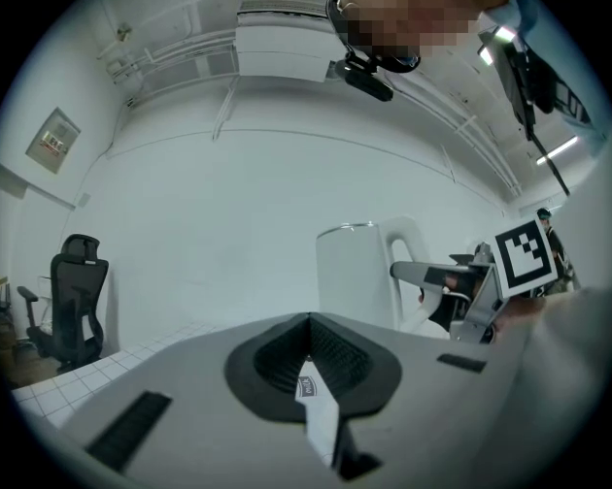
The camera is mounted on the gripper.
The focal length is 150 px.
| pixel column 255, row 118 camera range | 0.794 m |
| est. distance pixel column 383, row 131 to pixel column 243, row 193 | 1.146 m |
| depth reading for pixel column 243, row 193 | 0.766 m |
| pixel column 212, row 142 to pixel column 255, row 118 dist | 0.337 m |
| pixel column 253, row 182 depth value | 0.775 m |
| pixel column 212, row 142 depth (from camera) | 0.753 m |
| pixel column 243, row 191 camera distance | 0.767 m |
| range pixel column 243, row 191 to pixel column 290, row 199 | 0.276 m |
